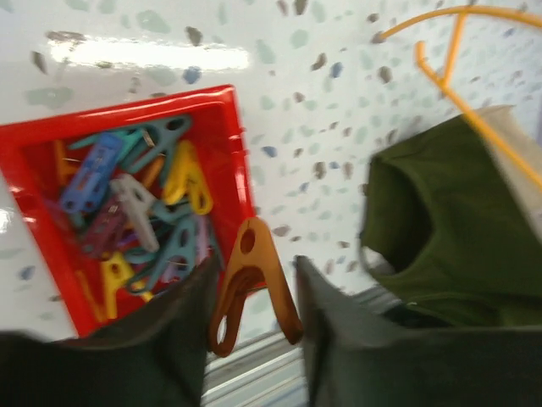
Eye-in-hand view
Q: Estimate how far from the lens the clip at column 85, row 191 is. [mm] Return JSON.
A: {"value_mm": 202}
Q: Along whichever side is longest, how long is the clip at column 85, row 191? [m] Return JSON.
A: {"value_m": 0.054}
